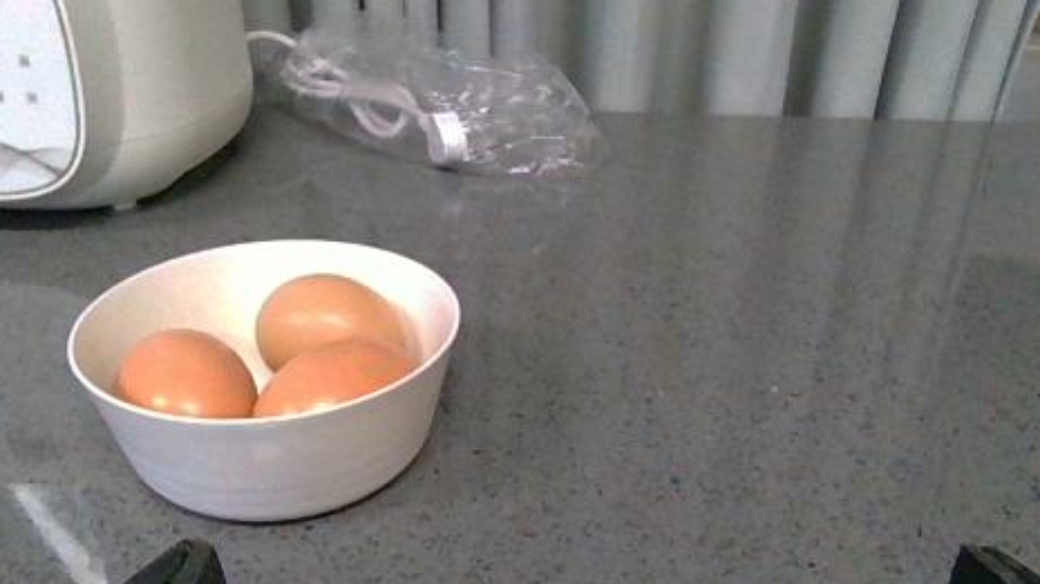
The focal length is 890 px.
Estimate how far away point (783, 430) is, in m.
0.313
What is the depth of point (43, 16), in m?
0.387
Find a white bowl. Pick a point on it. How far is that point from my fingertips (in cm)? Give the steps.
Where the fingertips would meet: at (565, 569), depth ≈ 10.0 cm
White bowl: at (303, 464), depth ≈ 24.2 cm
Ahead = object depth − fingertip depth = 24.2 − 10.0 = 14.2 cm
Right of the fingertips ≈ -6.0 cm
Down from the fingertips ≈ 0.3 cm
Distance = √(ahead² + right² + down²) = √(14.2² + (-6.0)² + 0.3²) = 15.4 cm
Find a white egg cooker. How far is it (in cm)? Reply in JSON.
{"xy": [14, 27], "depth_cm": 38.9}
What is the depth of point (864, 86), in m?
0.675
